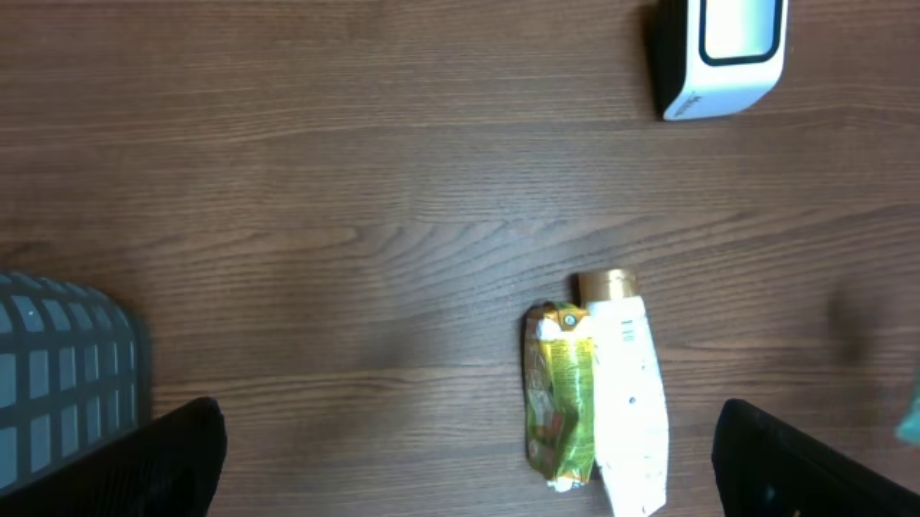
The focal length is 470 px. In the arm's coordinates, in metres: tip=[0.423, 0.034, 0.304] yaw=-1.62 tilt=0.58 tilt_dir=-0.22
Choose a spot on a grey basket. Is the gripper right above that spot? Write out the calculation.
Grey basket: at (75, 359)
Spot straight below the gripper: (420, 339)
Offset right in the picture ≈ -0.212 m
Offset up in the picture ≈ -0.008 m
Picture right, in the arm's axes = (cos(yaw), sin(yaw)) = (cos(-1.62), sin(-1.62)) = (-0.049, -0.999)
Picture up, in the arm's axes = (-sin(yaw), cos(yaw)) = (0.999, -0.049)
Move = offset right · picture right + offset up · picture up = -0.212 · (-0.049, -0.999) + (-0.008) · (0.999, -0.049) = (0.002, 0.212) m
Target = tip + move = (0.423, 0.034) + (0.002, 0.212) = (0.425, 0.246) m
Distance to move = √(0.002² + 0.212²) = 0.212 m
Lined up (within 0.02 m)? 0.212 ≥ 0.02, so no
